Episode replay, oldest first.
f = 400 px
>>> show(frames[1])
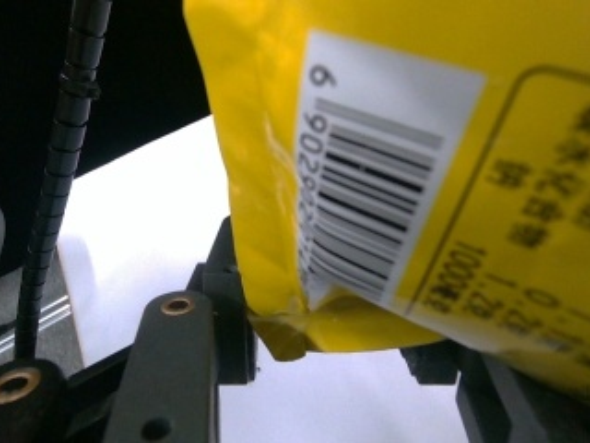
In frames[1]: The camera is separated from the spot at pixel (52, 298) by 119.0 cm.
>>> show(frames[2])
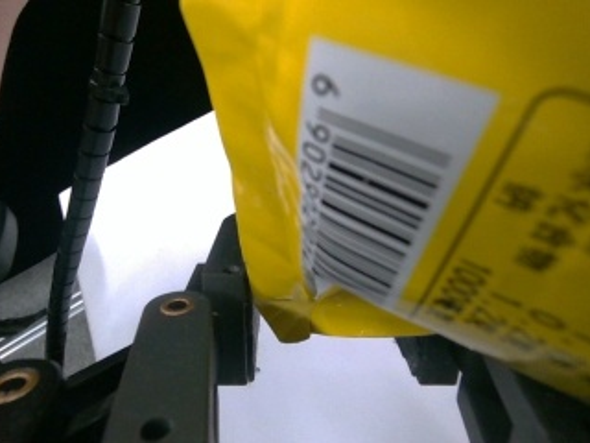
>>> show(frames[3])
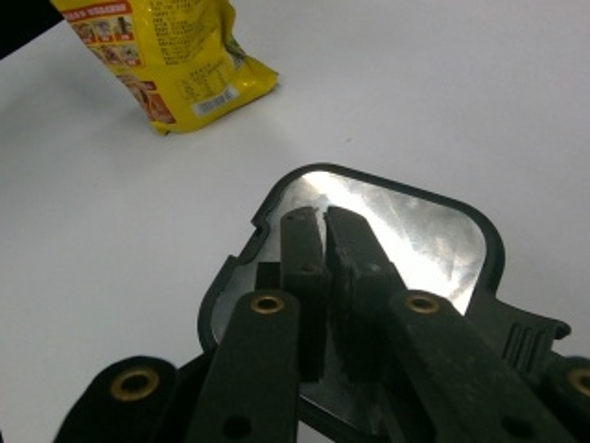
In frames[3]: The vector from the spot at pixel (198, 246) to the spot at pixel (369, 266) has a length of 17.7 cm.
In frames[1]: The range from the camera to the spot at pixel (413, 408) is 18.1 cm.
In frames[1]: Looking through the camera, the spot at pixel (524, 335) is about 5.1 cm away.
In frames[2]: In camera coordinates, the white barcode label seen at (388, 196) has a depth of 5.9 cm.
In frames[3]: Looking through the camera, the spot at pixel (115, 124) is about 32.1 cm away.
